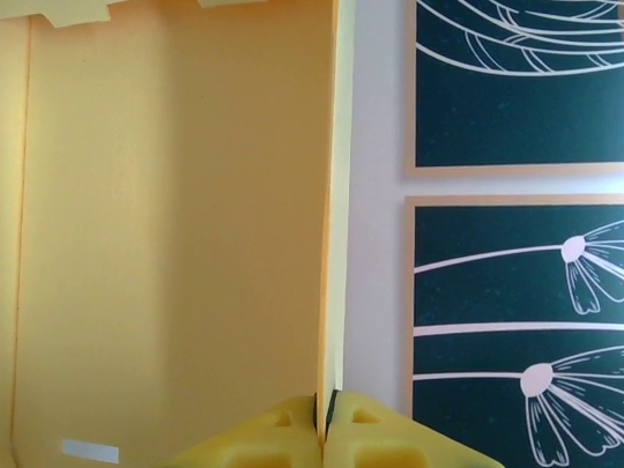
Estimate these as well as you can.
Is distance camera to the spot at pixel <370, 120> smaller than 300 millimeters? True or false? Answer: false
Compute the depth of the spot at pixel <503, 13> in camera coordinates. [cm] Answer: 48 centimeters
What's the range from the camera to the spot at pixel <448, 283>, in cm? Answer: 51 centimeters
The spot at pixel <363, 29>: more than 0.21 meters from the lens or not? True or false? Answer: true
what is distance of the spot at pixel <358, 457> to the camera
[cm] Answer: 7 centimeters
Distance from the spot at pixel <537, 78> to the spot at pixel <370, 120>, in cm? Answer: 18 centimeters
